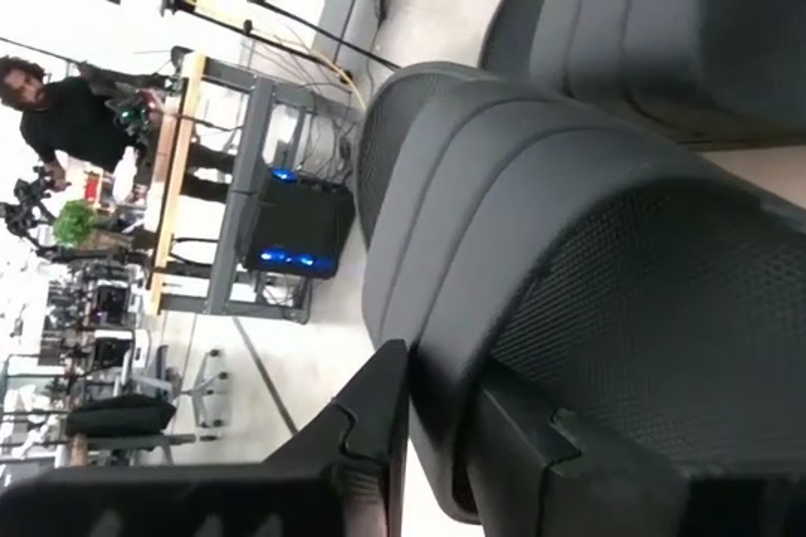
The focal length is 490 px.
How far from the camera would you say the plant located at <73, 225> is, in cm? Estimated at 211.4 centimeters.
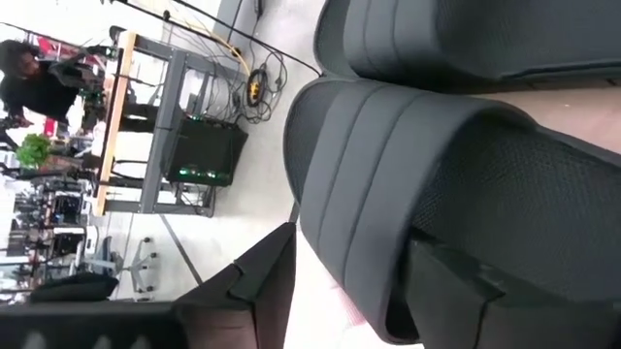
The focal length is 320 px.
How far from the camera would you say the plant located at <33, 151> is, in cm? Estimated at 187.0 centimeters.
